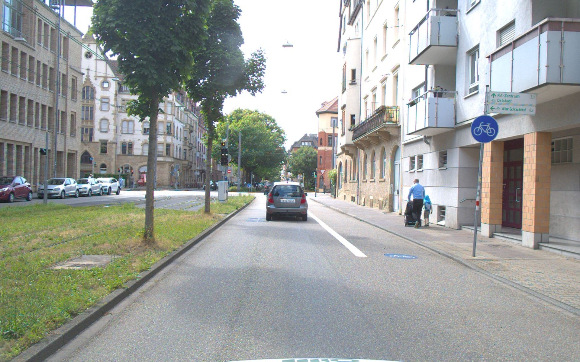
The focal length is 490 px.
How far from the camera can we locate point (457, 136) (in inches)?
695

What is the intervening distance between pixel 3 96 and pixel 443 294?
37240 millimetres

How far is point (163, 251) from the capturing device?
31.3 ft

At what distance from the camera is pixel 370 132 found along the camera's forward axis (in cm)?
2995

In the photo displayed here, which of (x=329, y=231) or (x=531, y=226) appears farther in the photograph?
(x=329, y=231)

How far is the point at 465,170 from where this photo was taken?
17.4 metres

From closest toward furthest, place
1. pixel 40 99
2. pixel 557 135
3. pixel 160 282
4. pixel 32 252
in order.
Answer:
pixel 160 282, pixel 32 252, pixel 557 135, pixel 40 99

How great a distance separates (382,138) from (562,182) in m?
15.8

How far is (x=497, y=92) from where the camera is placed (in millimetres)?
10656

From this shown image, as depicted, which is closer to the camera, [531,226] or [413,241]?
[531,226]

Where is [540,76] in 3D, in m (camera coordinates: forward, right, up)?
(10.16, 5.13, 2.02)

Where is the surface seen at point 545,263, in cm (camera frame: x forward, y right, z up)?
(992, 510, -165)

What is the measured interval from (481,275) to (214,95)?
14.1 metres

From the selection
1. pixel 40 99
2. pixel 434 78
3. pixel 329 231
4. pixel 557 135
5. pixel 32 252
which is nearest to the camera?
pixel 32 252

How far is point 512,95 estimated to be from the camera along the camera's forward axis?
1060cm

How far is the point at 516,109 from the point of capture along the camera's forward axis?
1060cm

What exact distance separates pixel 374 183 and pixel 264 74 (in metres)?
15.2

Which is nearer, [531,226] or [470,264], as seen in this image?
[470,264]

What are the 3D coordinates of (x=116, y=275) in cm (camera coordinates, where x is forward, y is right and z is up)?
(705, -258, -135)

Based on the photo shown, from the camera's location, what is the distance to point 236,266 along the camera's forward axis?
868 cm

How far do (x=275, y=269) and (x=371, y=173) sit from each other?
26009mm

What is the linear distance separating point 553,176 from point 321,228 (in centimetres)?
728

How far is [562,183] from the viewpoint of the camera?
43.9 feet
